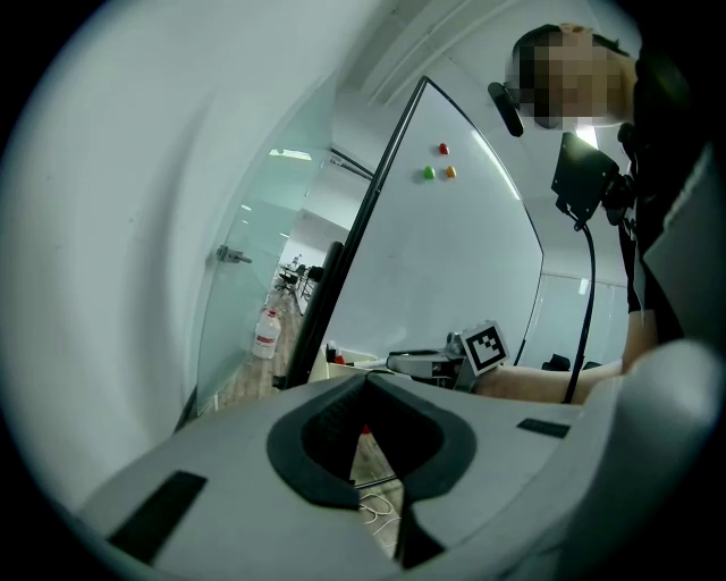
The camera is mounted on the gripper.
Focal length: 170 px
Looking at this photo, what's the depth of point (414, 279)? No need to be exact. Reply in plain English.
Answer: Close to 33 cm.
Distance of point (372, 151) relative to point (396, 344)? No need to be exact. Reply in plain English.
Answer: Around 211 cm.
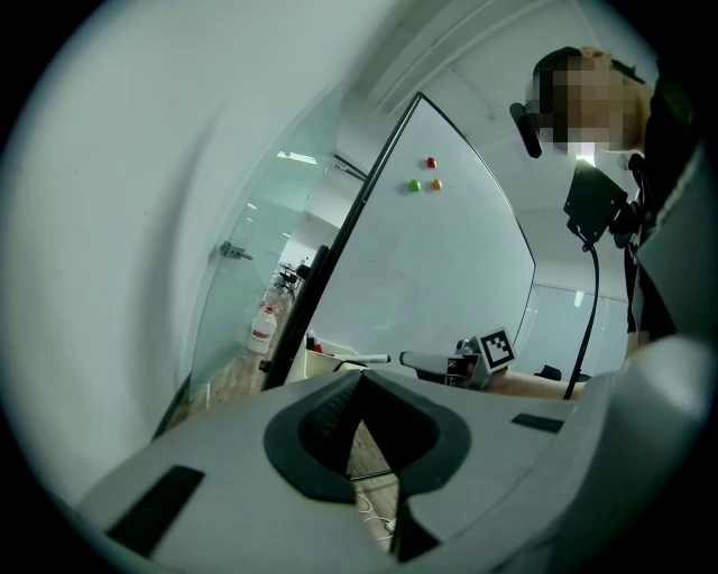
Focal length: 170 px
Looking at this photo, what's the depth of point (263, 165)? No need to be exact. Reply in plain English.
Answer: Close to 70 cm.
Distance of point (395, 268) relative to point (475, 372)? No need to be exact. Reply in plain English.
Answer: Around 25 cm.
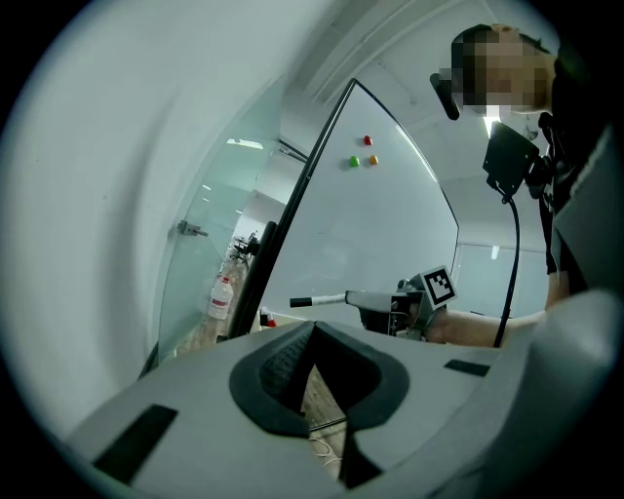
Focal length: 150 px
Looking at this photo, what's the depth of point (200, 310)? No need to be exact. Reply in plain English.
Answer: Close to 120 cm.
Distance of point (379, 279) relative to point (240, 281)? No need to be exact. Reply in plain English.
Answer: Around 304 cm.
